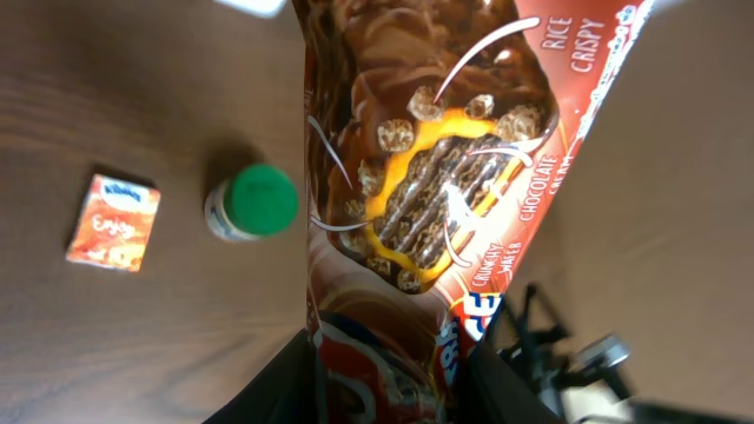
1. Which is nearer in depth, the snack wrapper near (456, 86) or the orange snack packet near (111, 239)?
snack wrapper
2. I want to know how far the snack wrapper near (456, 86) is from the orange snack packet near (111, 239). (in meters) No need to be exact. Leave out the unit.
0.36
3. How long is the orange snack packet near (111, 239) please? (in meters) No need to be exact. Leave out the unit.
0.07
